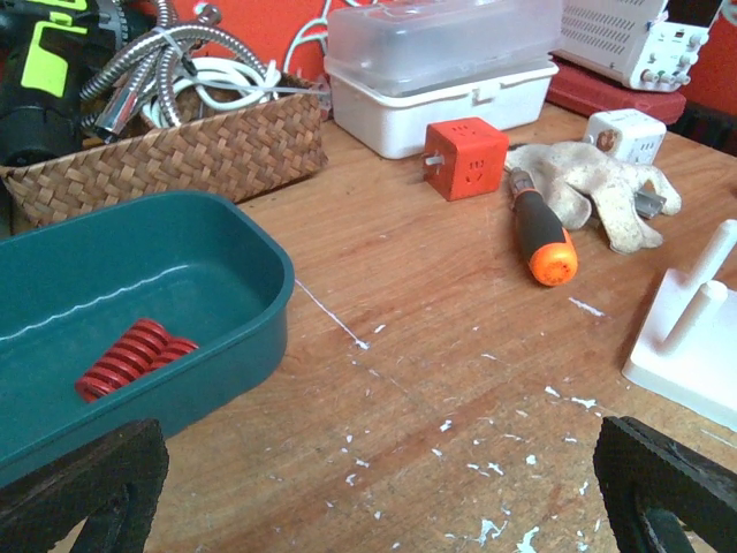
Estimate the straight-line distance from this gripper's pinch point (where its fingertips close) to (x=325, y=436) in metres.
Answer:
0.170

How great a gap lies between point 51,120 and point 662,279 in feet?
1.592

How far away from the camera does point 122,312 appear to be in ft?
1.041

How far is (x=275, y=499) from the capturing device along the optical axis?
0.227m

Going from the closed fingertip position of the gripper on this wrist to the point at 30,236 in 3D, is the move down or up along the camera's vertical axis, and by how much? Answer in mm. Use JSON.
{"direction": "up", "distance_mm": 62}

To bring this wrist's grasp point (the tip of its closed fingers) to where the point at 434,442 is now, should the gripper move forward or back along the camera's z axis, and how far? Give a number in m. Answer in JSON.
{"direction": "forward", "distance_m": 0.157}

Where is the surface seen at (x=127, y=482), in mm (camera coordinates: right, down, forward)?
(-46, 37, 82)

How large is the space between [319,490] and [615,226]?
325 millimetres

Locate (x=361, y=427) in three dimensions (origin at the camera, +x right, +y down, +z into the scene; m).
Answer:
(-0.009, 0.084, 0.258)

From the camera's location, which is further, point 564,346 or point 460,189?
point 460,189

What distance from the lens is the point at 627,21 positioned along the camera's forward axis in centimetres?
56.2

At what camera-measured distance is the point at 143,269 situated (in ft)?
1.098

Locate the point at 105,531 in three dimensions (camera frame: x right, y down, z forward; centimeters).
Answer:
(-5.0, 4.6, 8.1)

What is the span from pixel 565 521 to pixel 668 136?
1.839 ft

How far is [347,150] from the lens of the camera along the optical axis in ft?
1.729

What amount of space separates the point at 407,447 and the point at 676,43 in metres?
0.603

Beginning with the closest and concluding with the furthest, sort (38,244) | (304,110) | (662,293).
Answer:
(38,244)
(662,293)
(304,110)

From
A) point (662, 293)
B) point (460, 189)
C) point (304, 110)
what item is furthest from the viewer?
point (460, 189)

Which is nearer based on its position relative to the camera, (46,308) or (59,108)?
(46,308)

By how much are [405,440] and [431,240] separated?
195 mm

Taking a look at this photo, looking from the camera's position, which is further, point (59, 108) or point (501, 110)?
point (501, 110)

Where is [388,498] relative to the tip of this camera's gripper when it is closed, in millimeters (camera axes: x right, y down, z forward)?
(6, 77, 133)

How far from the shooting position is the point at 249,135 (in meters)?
0.392

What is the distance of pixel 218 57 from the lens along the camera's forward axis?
436mm

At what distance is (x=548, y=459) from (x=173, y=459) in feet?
0.674

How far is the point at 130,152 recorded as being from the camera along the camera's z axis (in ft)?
1.115

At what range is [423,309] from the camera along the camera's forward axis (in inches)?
13.12
